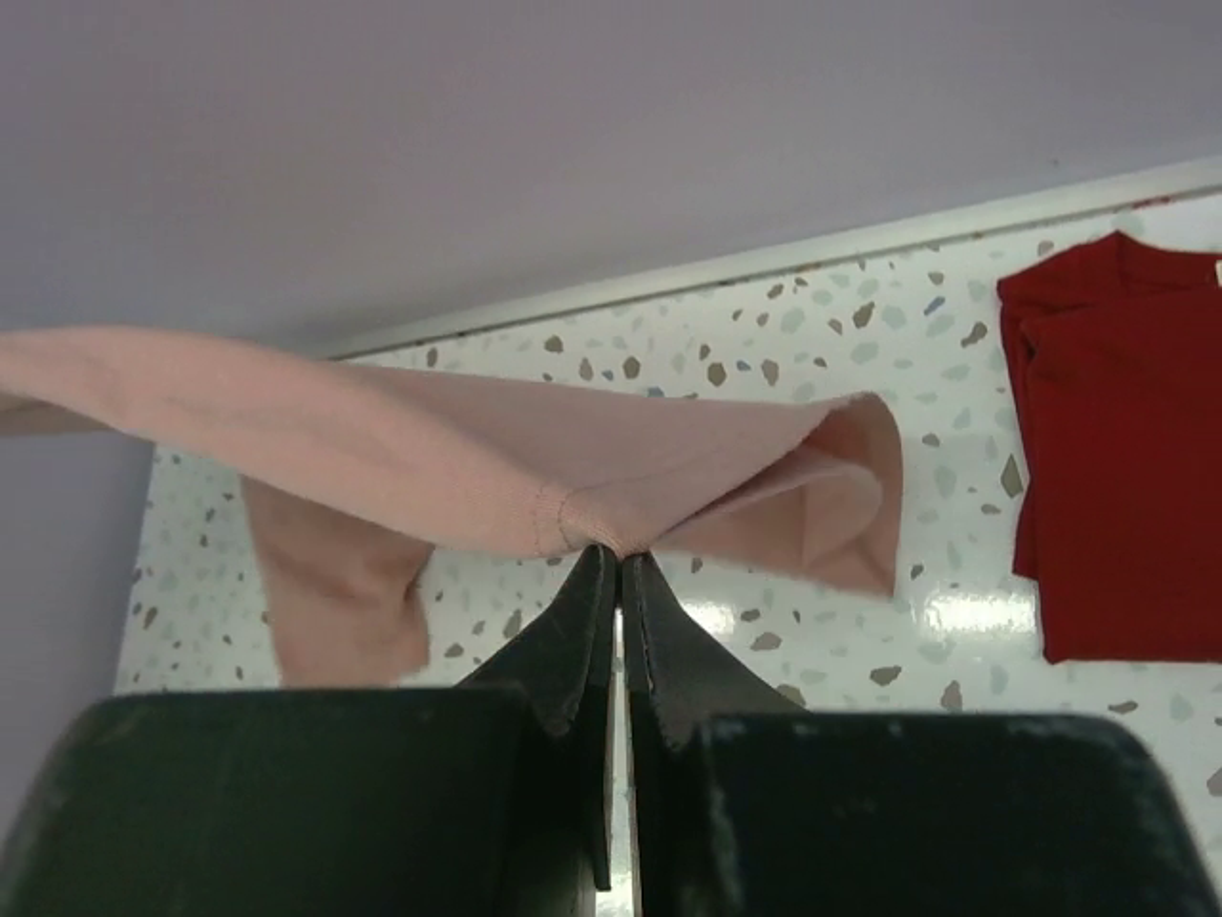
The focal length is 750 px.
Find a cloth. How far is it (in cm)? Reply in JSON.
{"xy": [1114, 323], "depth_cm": 42.8}
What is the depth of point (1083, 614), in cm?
40.6
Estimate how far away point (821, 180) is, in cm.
49.7
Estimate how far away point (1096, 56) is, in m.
0.39
